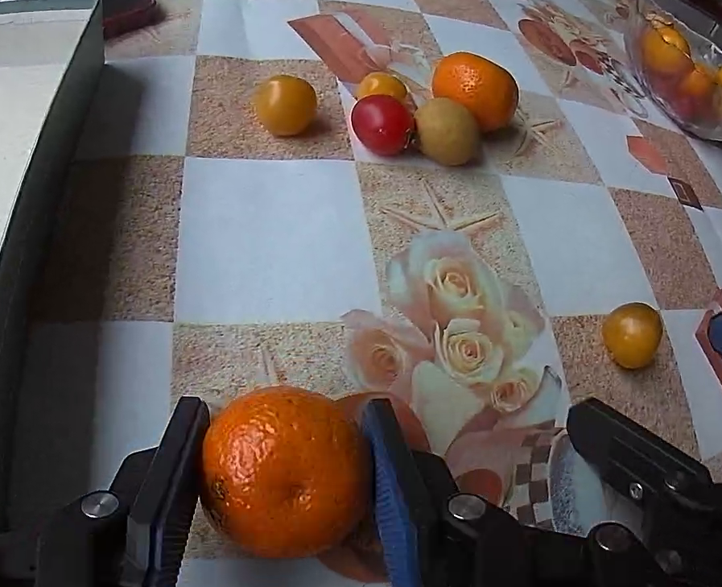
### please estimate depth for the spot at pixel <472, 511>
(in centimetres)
8.1 centimetres

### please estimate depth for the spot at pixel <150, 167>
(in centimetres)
15.9 centimetres

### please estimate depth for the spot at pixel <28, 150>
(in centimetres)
14.8 centimetres

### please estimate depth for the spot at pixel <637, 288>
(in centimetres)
19.0 centimetres

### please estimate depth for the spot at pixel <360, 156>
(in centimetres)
18.5 centimetres

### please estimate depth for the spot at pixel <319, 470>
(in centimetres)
9.4 centimetres

